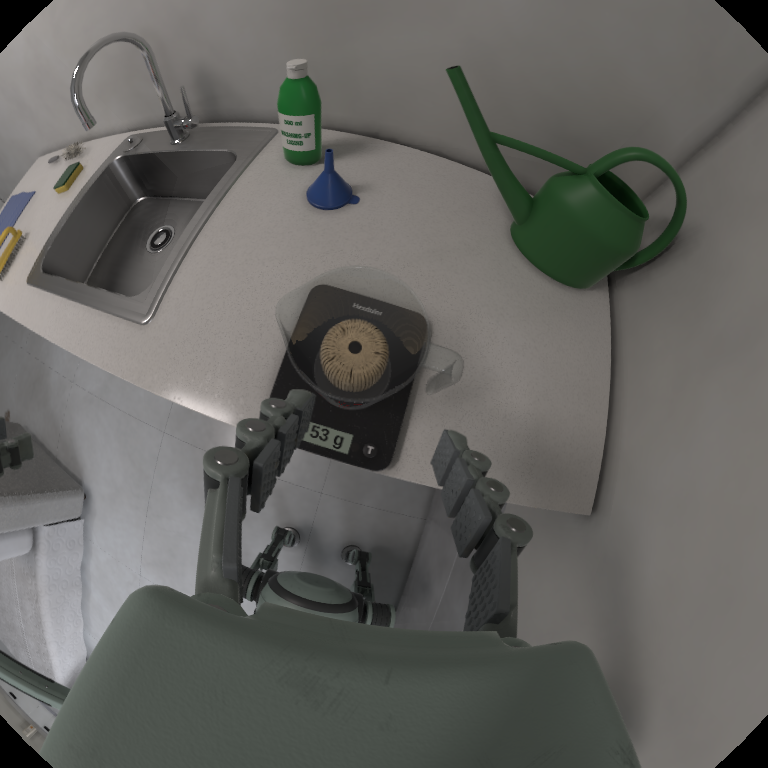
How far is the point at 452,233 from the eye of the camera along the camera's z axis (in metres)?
0.469

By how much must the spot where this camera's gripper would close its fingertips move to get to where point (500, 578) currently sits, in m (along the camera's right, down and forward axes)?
(0.036, 0.023, -0.080)

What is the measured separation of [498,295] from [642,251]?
1.057ft

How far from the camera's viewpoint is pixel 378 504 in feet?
4.054

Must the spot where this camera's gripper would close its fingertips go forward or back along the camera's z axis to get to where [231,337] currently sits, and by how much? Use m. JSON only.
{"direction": "forward", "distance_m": 0.241}

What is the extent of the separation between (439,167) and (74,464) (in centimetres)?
209.3

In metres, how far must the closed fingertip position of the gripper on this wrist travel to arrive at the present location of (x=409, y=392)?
0.250

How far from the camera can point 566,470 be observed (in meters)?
0.416

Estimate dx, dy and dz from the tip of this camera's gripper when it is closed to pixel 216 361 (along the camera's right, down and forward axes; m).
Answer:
(-0.227, -0.061, 0.232)

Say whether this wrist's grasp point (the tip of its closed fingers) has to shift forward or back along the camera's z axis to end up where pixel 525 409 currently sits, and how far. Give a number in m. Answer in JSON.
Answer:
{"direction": "forward", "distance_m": 0.278}

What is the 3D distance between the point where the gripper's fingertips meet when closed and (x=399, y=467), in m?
0.252

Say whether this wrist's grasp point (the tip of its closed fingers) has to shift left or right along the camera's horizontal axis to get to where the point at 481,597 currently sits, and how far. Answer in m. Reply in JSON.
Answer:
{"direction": "right", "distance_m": 0.032}

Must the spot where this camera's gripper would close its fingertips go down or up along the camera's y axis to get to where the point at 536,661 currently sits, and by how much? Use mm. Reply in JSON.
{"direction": "down", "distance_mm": 16}

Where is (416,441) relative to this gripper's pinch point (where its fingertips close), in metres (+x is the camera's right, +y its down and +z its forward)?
(0.047, 0.046, 0.248)

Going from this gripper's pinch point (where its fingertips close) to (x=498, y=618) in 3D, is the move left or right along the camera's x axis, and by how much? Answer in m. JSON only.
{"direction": "right", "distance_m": 0.033}

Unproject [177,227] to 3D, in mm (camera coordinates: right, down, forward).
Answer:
(-529, -401, 585)

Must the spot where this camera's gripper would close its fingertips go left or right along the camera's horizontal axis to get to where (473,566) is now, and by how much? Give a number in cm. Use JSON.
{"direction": "right", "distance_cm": 3.7}

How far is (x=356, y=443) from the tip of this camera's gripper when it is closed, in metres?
0.226

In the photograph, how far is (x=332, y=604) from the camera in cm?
56.3

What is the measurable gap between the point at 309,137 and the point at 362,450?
0.518 metres
